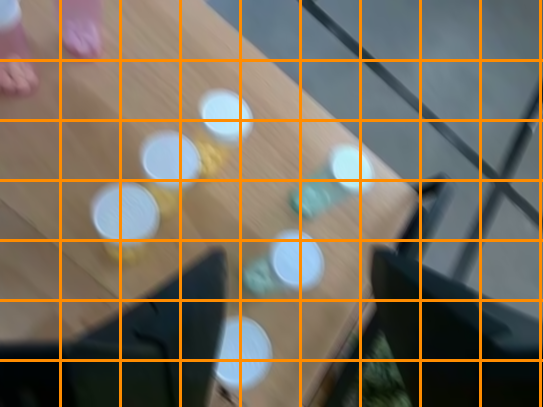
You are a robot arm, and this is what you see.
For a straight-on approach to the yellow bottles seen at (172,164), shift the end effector 5cm left and 1cm up.
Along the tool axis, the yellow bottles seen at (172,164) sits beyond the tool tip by 7cm.
